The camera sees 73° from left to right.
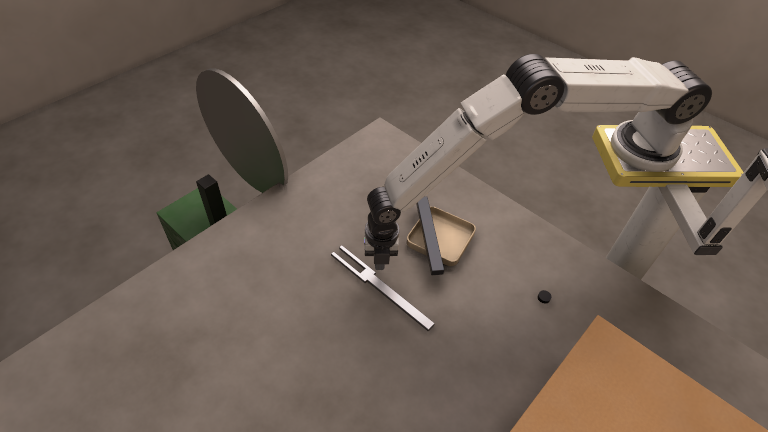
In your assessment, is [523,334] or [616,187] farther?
[616,187]

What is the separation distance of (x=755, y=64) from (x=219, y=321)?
9.317 ft

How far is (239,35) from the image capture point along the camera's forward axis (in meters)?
3.18

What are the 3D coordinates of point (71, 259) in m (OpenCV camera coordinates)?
(-1.241, 0.173, 2.057)

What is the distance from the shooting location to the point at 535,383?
3.302 ft

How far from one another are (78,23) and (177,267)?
2.07m

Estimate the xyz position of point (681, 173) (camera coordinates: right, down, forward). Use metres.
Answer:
(0.595, -0.085, 1.036)

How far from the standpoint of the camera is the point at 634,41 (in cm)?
293.1

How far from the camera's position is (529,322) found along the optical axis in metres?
1.09

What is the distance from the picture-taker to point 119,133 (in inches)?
100.56

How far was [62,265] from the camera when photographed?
2037 millimetres

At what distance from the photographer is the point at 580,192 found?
2422mm

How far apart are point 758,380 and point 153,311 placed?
1230mm

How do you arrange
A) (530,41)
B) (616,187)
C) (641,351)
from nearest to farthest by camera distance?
1. (641,351)
2. (616,187)
3. (530,41)

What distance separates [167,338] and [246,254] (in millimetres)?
244

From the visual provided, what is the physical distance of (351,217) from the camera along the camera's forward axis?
1263 mm

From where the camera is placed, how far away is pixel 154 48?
2.94 meters

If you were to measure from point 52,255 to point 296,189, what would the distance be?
1.35 metres

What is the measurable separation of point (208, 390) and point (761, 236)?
94.74 inches

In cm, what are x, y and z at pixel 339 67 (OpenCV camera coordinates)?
(-25.8, -86.1, 300.5)

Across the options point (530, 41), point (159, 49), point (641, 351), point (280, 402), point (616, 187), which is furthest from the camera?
point (530, 41)

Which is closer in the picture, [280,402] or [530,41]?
[280,402]
